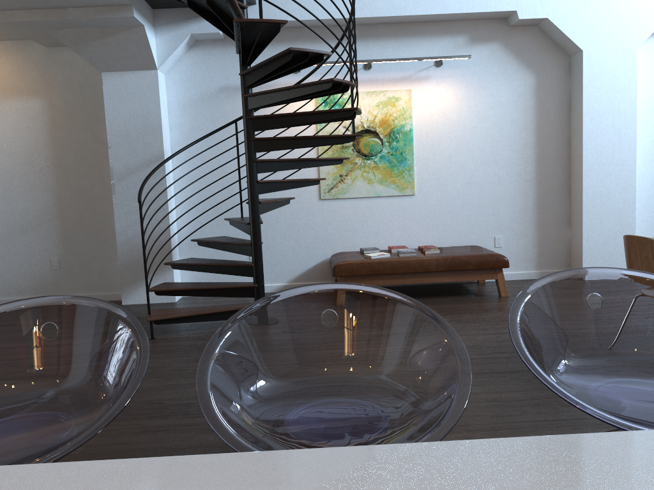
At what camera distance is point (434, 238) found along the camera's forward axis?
6639mm

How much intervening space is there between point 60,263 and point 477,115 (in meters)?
5.11

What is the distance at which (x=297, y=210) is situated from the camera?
6569mm

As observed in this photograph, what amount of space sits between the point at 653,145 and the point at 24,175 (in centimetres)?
725

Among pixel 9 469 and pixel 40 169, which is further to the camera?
pixel 40 169

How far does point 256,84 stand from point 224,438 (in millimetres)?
4267

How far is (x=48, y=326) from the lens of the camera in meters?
5.45

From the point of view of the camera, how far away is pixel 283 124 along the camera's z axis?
4898 millimetres

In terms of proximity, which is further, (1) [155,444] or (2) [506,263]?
(2) [506,263]

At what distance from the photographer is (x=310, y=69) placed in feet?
21.0

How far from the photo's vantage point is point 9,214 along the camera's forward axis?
21.3 feet

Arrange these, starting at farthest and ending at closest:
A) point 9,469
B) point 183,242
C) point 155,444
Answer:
point 183,242 > point 155,444 > point 9,469

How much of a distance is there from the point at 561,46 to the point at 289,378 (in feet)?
20.8

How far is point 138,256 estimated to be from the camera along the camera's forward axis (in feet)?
20.6

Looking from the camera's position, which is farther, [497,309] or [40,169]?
[40,169]

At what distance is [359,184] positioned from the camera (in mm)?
6538

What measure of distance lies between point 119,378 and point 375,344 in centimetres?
56

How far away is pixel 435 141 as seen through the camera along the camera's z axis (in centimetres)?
651

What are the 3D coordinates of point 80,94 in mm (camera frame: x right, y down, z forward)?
(-2779, -1700, 6376)

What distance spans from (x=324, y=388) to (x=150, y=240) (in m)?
5.40

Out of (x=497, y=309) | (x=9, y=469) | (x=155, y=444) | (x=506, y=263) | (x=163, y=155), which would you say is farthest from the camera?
(x=163, y=155)

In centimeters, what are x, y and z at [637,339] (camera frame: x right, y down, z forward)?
(72, 22, 132)

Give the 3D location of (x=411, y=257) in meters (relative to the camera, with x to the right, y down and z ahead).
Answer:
(0.87, 0.13, 5.81)
